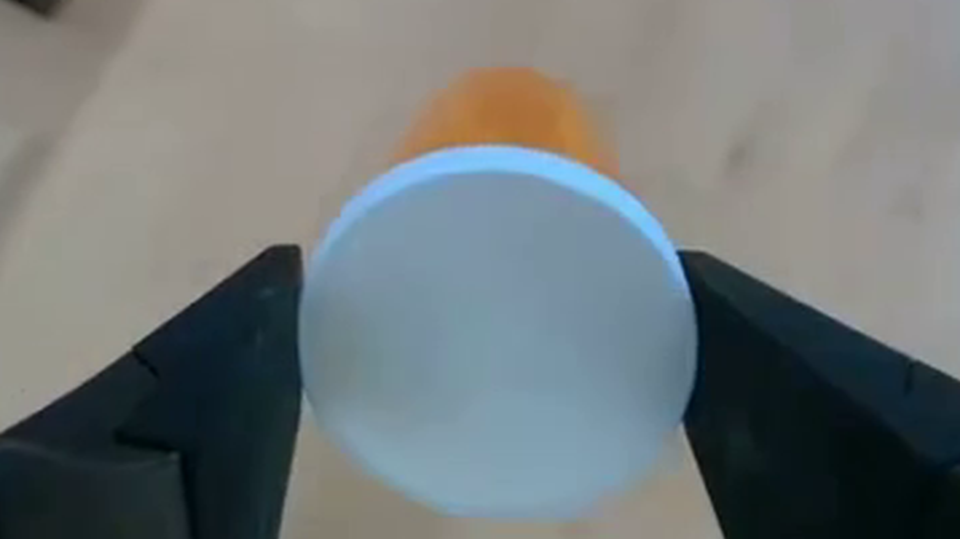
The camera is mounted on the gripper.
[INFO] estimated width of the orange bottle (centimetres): 4.5
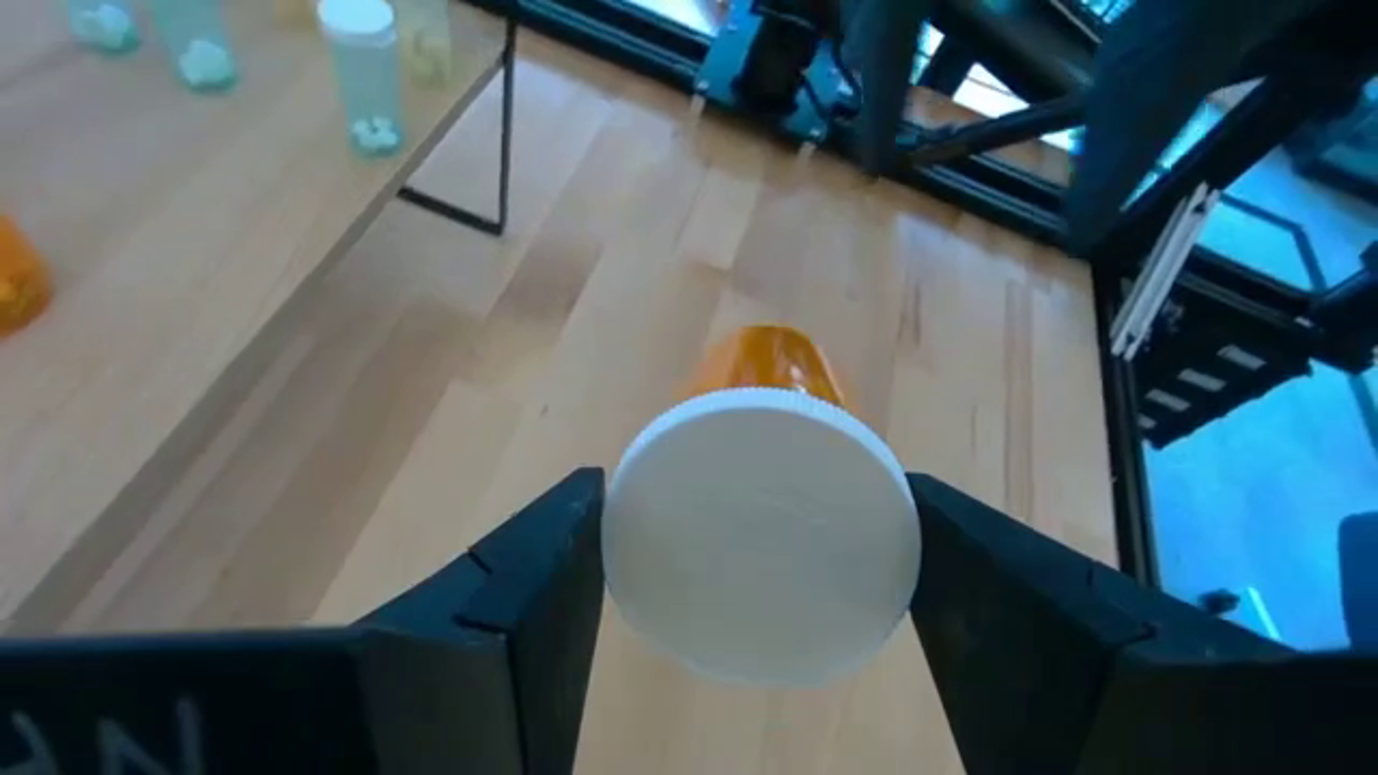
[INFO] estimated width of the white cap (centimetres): 4.6
